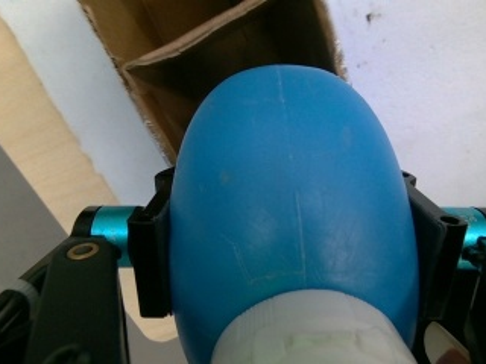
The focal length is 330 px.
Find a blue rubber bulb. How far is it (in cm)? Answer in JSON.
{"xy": [290, 213], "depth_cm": 7.0}
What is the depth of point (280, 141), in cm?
7.7
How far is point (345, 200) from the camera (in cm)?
7.3
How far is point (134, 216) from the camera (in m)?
0.081
